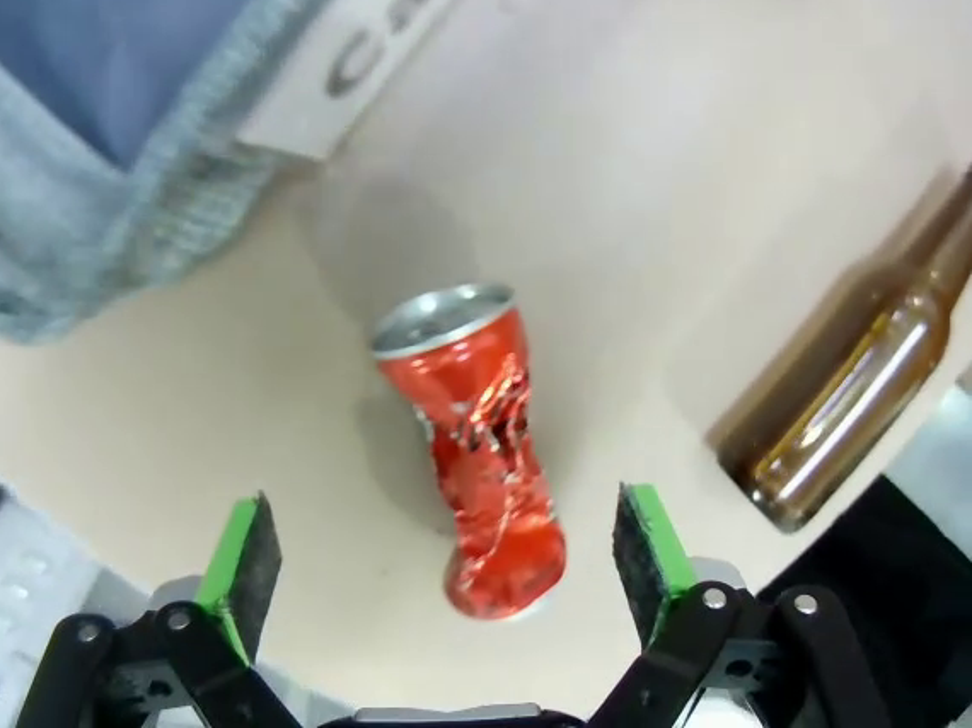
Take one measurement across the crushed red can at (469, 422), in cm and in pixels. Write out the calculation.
Real span ≈ 12.2 cm
Opposite edges: (435, 292), (519, 610)
Span in pixels = √((519 - 435)² + (610 - 292)²) = 329 px
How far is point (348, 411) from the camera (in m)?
0.24
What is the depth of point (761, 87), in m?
0.21
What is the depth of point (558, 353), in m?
0.24
